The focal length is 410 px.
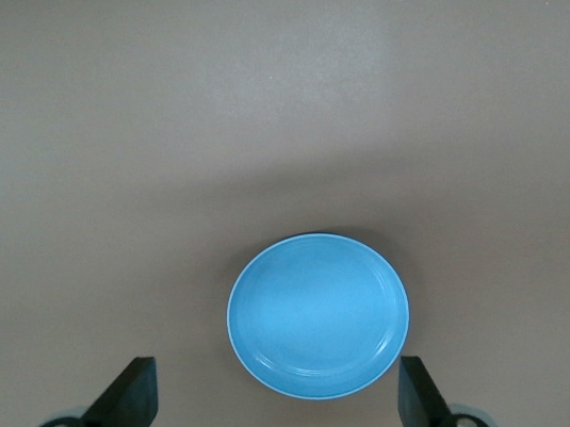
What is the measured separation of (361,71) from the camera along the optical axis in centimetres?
41.8

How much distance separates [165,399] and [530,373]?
443 millimetres

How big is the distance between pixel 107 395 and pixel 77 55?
1.321ft

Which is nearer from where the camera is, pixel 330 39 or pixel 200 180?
pixel 330 39

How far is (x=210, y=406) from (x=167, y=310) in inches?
5.27

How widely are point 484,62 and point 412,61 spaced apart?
74 millimetres

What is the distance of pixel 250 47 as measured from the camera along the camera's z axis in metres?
0.417

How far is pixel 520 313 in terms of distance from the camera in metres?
0.467

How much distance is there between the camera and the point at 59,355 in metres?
0.501

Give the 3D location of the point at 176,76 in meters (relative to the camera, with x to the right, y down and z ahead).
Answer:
(-0.111, -0.141, 0.426)

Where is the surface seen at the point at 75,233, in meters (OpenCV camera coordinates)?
(-0.233, 0.022, 0.467)

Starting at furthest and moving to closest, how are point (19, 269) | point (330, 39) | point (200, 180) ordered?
point (19, 269)
point (200, 180)
point (330, 39)

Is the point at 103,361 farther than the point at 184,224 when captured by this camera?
Yes

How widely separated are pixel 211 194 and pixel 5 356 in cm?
32.0

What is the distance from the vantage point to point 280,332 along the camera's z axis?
18.78 inches

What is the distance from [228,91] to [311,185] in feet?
0.430

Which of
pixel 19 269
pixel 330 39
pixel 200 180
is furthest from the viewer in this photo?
pixel 19 269

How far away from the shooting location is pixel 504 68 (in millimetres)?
410

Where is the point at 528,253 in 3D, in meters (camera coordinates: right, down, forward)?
(0.275, 0.046, 0.451)

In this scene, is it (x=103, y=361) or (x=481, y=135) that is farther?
(x=103, y=361)

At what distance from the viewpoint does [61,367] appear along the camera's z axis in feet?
1.655

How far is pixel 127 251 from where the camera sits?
47.0cm

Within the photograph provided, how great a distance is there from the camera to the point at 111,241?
18.42 inches
